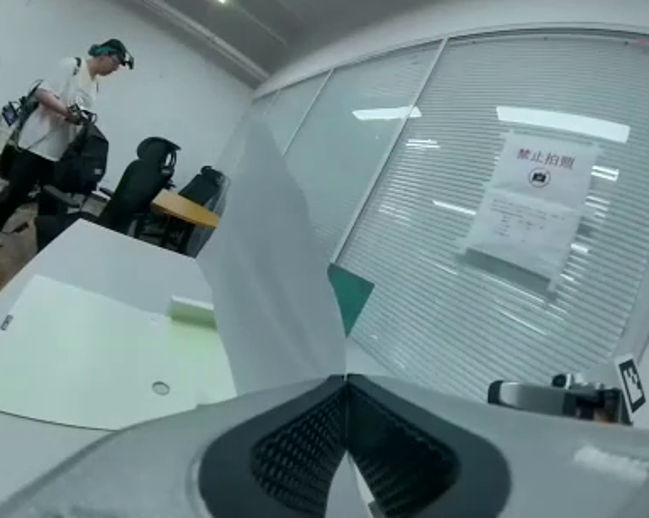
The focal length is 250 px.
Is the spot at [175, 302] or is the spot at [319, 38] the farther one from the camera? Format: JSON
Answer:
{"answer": "spot at [319, 38]"}
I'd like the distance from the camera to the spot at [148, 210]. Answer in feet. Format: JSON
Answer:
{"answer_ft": 4.7}
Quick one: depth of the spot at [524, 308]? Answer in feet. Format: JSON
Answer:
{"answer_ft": 1.9}
